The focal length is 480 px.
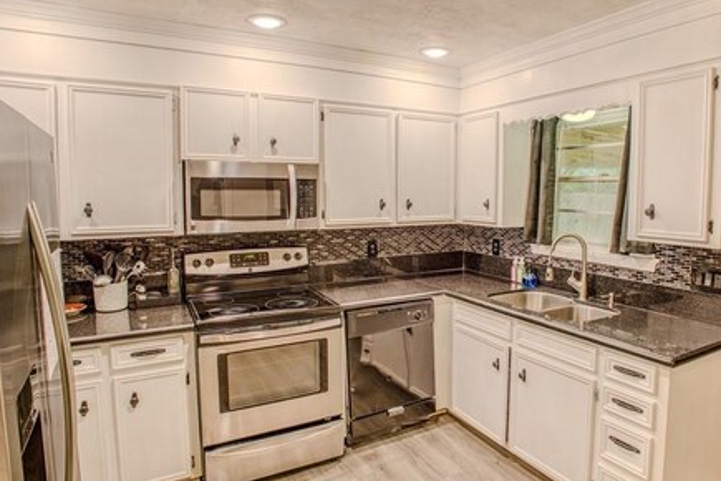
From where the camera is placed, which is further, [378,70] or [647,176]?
[378,70]

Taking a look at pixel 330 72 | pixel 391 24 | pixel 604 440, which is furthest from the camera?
pixel 330 72

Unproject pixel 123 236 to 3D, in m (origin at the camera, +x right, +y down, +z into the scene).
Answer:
(-1.24, -0.03, 2.70)

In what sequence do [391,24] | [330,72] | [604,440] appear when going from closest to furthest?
[604,440]
[391,24]
[330,72]

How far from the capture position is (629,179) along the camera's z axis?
2434mm

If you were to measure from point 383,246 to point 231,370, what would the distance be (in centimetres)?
150

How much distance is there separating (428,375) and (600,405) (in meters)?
1.22

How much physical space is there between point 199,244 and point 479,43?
83.9 inches

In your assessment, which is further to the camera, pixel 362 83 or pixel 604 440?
pixel 362 83

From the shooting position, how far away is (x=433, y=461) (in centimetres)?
282

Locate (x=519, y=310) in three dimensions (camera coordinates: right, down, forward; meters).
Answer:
(0.89, 0.39, 2.61)

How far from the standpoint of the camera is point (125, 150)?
2668 mm

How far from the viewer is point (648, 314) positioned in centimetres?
246

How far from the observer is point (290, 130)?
2.99m

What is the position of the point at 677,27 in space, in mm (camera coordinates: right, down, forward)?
(1456, -980, 2027)

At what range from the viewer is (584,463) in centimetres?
226

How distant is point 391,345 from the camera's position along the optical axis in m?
3.01

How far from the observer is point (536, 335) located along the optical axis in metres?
2.50

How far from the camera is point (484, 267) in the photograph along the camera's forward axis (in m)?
3.74

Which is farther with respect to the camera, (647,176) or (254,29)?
(254,29)

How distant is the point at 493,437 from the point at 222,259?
1972 mm

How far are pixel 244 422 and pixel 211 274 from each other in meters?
0.91

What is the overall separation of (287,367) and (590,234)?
6.34 ft
